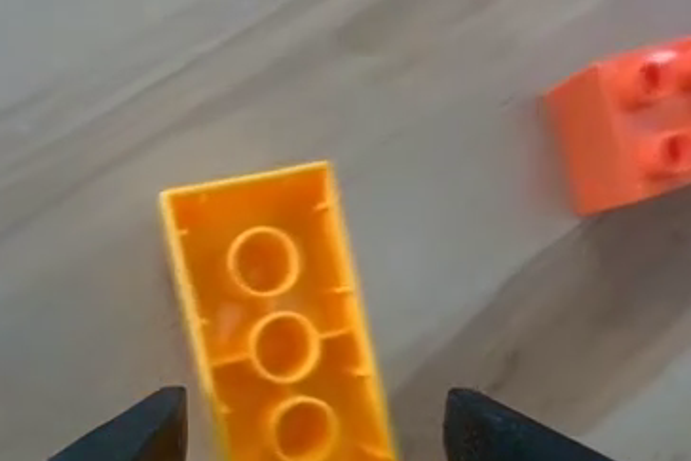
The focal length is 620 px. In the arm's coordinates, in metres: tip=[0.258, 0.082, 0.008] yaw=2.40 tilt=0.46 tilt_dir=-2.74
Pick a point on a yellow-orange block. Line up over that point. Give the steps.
Yellow-orange block: pixel (283, 353)
Where the gripper would land: (319, 417)
Offset right in the image ~ -0.007 m
Offset up in the image ~ 0.012 m
Image right, in the arm's axes = (cos(yaw), sin(yaw)) = (cos(2.40), sin(2.40)) = (-0.737, 0.675)
Image up, in the arm's axes = (-sin(yaw), cos(yaw)) = (-0.675, -0.737)
Move = offset right * image right + offset up * image up = -0.007 * (-0.737, 0.675) + 0.012 * (-0.675, -0.737) = (-0.003, -0.014) m
Goal = tip + move = (0.258, 0.082) + (-0.003, -0.014) = (0.255, 0.068) m
Length of the move = sqrt((-0.003)**2 + (-0.014)**2) = 0.014 m
Lined up before moving (within 0.02 m)? 0.014 < 0.02, so yes
